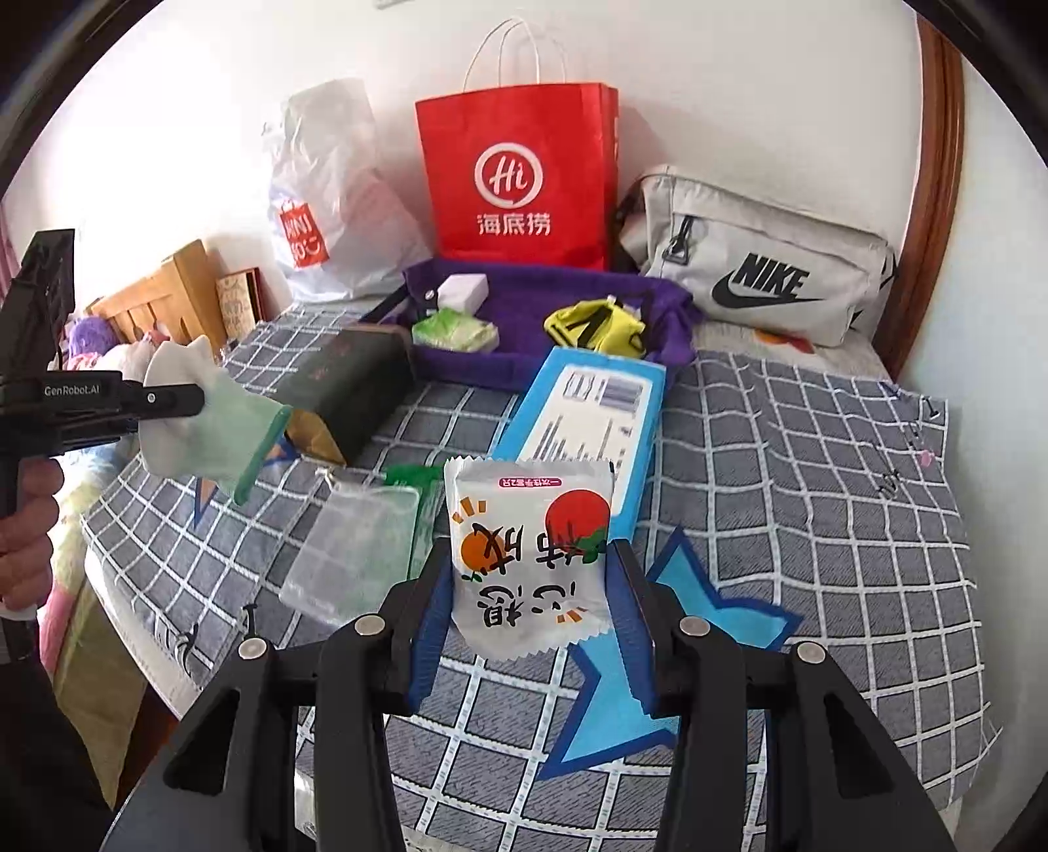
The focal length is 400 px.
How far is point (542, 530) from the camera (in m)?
0.108
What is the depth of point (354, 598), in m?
0.227
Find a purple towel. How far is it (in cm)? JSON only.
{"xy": [522, 294], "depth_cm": 47.8}
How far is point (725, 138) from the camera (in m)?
0.382
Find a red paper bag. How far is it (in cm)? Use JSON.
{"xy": [522, 164], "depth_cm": 38.6}
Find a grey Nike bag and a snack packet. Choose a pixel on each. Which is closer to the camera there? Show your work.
Grey Nike bag: at (758, 264), depth ≈ 37.2 cm
Snack packet: at (529, 525), depth ≈ 10.7 cm
Compare the depths: 10.7 < 37.2
Closer to the camera: snack packet
